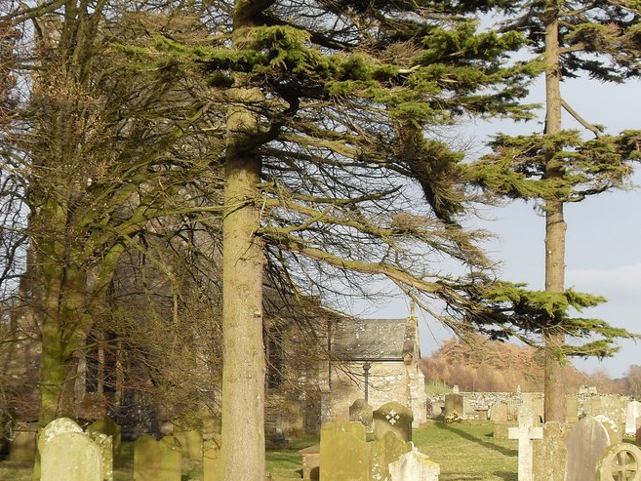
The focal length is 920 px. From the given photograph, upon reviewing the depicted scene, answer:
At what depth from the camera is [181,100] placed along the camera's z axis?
17.4 meters

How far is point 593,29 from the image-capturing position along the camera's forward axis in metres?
24.1

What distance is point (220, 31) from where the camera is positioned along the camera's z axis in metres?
16.8

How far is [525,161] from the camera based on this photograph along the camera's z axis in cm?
2240

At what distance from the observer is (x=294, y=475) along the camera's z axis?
19641 millimetres

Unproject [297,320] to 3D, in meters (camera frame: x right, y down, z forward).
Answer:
(-0.46, 1.56, 17.88)

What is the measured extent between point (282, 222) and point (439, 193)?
2806 millimetres

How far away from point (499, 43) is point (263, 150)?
15.3 feet

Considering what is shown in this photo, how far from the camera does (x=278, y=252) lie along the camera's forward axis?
16.9m

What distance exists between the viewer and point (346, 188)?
53.5ft

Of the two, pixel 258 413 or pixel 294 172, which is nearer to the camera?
pixel 258 413

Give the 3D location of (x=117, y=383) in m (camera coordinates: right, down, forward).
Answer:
(-3.81, 2.69, 17.10)

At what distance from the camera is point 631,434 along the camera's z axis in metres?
28.6

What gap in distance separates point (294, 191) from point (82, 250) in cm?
388

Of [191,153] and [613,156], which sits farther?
[613,156]

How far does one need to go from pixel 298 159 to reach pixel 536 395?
22.6 metres

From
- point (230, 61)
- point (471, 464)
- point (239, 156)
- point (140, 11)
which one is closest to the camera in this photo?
point (230, 61)

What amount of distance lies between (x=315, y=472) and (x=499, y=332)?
6.72 metres

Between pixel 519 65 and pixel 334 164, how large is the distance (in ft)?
13.3

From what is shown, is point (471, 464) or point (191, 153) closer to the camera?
point (191, 153)

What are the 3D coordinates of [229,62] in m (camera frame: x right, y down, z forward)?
(-1.20, -2.33, 12.22)

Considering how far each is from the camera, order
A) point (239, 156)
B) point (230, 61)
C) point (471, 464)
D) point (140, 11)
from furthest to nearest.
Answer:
point (471, 464), point (140, 11), point (239, 156), point (230, 61)

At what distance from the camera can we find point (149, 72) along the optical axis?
611 inches
